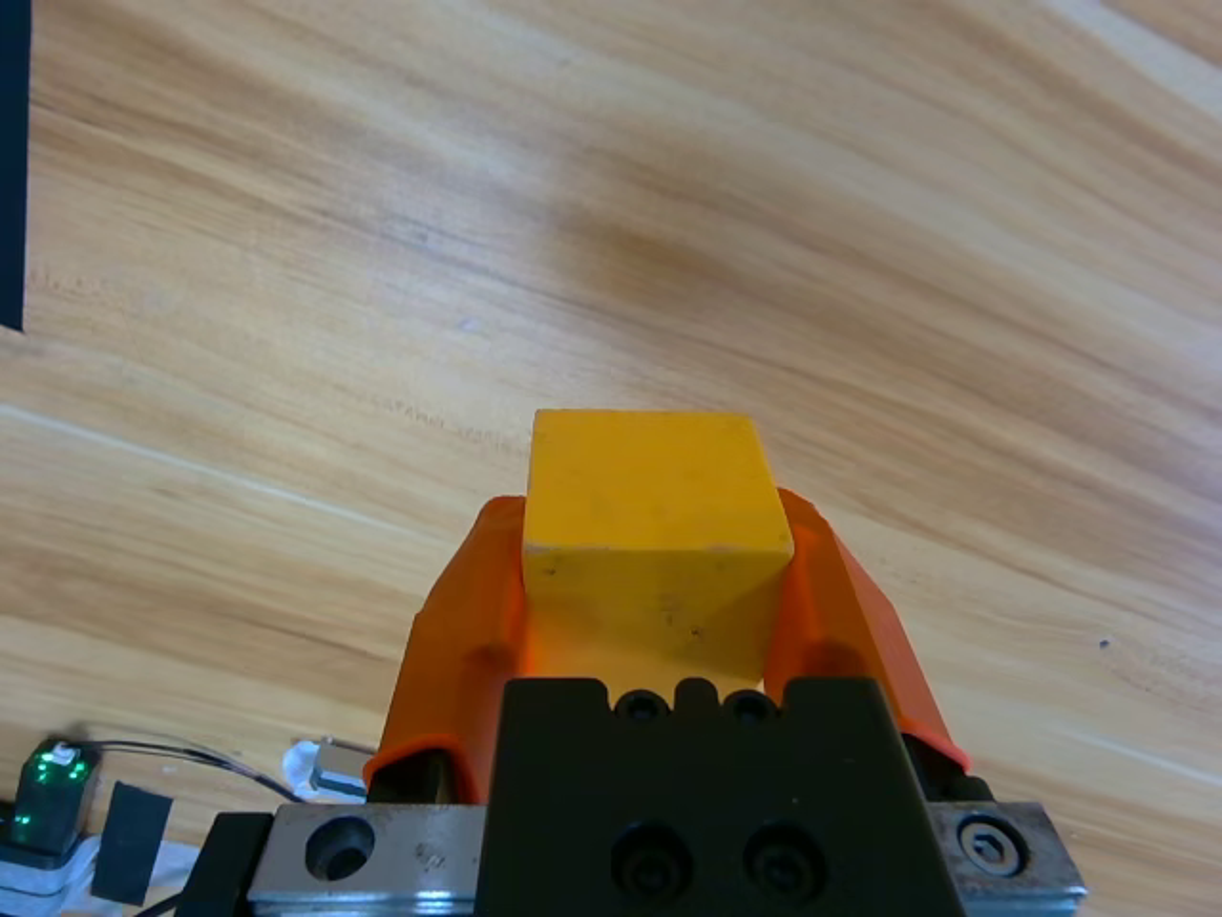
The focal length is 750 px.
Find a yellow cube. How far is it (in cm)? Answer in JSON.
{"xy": [659, 545], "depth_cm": 11.2}
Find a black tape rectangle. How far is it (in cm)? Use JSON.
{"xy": [138, 816], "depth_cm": 33.5}
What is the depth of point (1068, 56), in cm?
19.6
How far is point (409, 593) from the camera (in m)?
0.28
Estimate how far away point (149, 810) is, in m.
0.33
